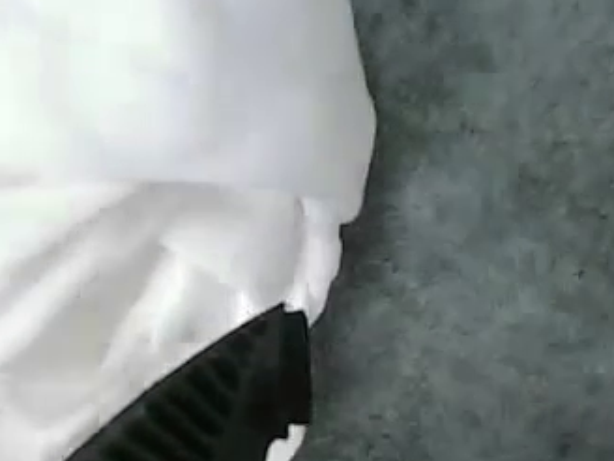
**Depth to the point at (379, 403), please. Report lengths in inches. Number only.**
7.9

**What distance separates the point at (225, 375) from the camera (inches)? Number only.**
4.6

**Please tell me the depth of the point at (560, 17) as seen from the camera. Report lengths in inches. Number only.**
6.9

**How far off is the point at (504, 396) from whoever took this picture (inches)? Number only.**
7.9

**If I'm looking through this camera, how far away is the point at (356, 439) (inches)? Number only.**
8.0

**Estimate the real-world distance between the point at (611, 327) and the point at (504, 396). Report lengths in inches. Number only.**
1.2

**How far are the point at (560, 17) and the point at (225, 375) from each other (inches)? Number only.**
4.2

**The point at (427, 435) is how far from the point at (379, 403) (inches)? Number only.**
0.6

